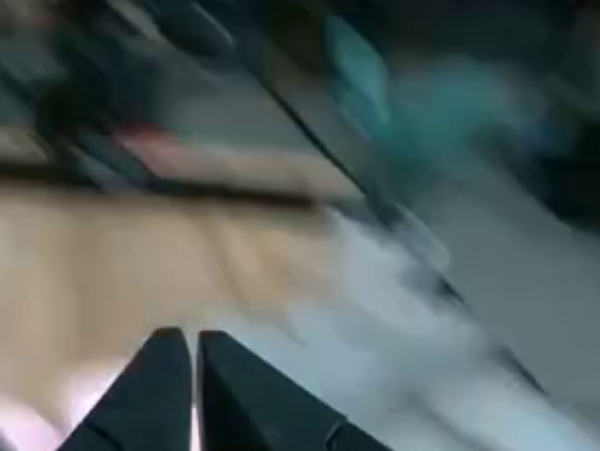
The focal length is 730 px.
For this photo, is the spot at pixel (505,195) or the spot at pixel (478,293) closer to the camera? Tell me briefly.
I'd say the spot at pixel (478,293).
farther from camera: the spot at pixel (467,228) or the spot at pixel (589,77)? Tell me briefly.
The farther one is the spot at pixel (589,77).
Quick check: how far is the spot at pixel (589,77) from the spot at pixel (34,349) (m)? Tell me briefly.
It comes to 3.95 m.
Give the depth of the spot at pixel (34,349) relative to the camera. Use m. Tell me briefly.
About 0.52 m from the camera.
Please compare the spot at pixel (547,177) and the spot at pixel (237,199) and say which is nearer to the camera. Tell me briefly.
The spot at pixel (237,199) is closest.
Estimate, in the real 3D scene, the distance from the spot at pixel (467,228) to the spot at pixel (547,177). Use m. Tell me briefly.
Approximately 0.69 m.
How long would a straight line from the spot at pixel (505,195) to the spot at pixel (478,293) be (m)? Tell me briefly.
The distance is about 1.22 m.
